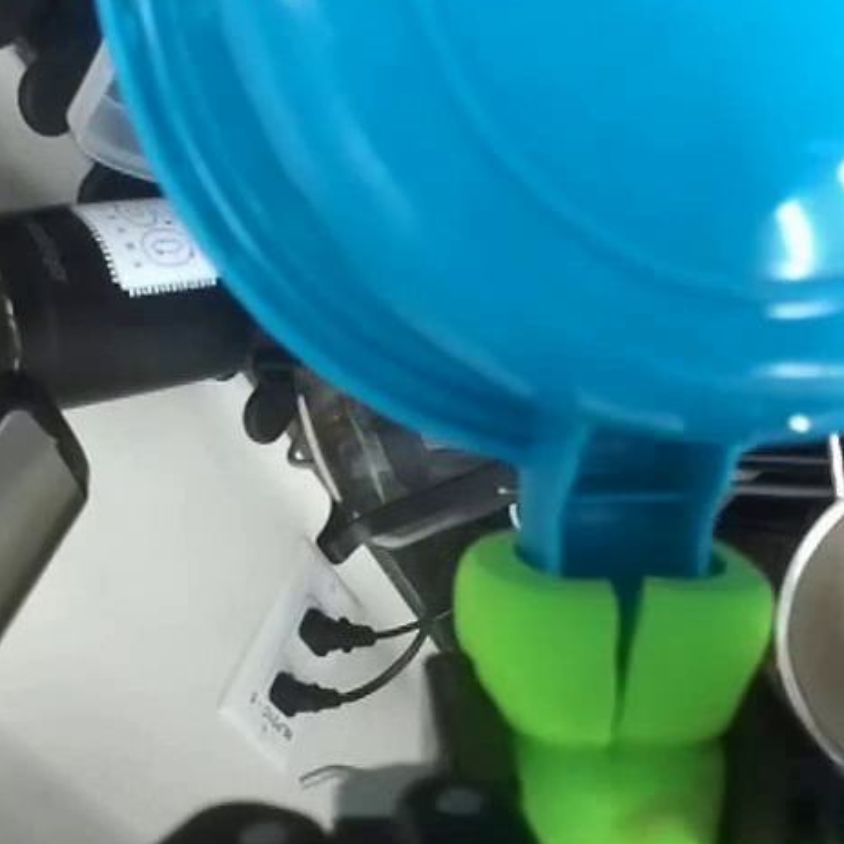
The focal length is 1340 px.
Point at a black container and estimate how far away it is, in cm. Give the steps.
Location: (75, 296)
Opposite edges: (76, 208), (99, 400)
Apparent span = √((99 - 76)² + (400 - 208)²) = 193 px
Real span ≈ 7.1 cm
Depth = focal length · real span / apparent span = 1340 · 7.1 / 193 = 49.3 cm
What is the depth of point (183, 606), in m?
0.723
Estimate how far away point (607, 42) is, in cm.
10.4
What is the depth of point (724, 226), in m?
0.111
